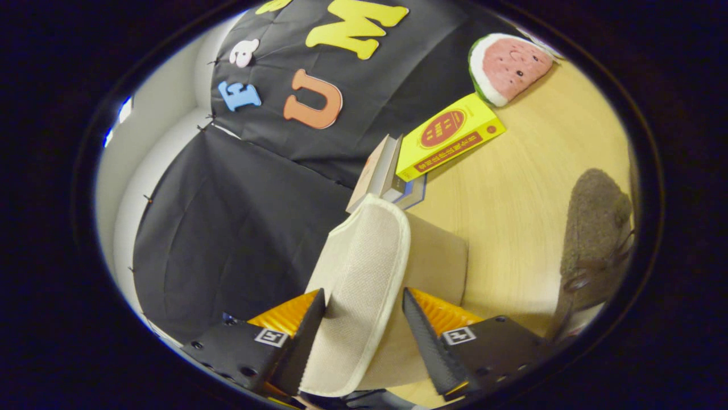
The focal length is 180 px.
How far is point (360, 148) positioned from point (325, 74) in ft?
1.500

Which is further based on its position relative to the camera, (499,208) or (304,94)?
(304,94)

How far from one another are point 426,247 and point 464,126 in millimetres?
287

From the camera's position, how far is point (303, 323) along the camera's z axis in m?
0.076

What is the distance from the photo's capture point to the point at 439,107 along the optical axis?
21.36 inches

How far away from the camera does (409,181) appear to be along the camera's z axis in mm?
443

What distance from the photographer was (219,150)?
2.831 feet

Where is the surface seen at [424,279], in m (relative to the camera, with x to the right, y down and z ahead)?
(0.053, 0.079, 0.160)

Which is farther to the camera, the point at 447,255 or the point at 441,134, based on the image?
the point at 441,134

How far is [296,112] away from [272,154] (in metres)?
0.379

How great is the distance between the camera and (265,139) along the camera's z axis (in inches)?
37.00

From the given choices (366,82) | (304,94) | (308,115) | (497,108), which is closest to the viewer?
(497,108)

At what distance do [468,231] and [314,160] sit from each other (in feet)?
3.124

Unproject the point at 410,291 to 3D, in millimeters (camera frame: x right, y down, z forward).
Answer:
(32, 73, 125)

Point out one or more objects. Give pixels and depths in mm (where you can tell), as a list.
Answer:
- wooden table (511, 193): 193 mm
- black booth cloth (239, 228): 829 mm
- storage box (364, 268): 132 mm
- watermelon-slice plush toy (509, 65)
- brown fuzzy shoe (594, 233)
- yellow book (446, 136): 327 mm

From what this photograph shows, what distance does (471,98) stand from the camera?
31.1cm

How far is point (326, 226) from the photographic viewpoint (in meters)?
1.003

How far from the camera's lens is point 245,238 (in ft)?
2.722
